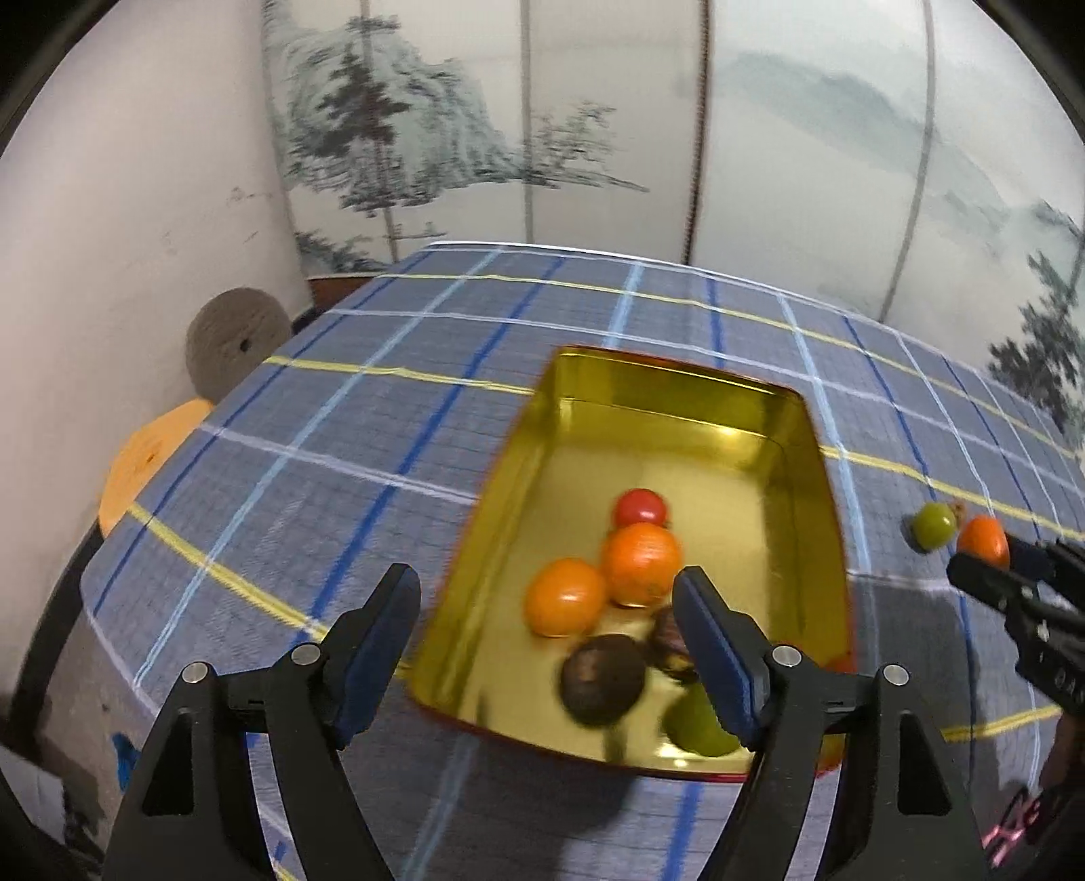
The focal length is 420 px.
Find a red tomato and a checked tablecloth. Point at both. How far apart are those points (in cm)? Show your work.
Red tomato: pixel (639, 509), depth ≈ 20.9 cm
Checked tablecloth: pixel (325, 434), depth ≈ 29.2 cm
Difference in the image plane ≈ 22.3 cm
Depth difference = 29.2 − 20.9 = 8.3 cm
Total distance = √(difference in the image plane² + depth difference²) = √(22.3² + 8.3²) = 23.8 cm
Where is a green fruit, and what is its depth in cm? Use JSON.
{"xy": [698, 726], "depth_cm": 13.1}
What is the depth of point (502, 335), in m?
0.38
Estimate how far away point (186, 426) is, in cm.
55.4
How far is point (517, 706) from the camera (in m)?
0.17
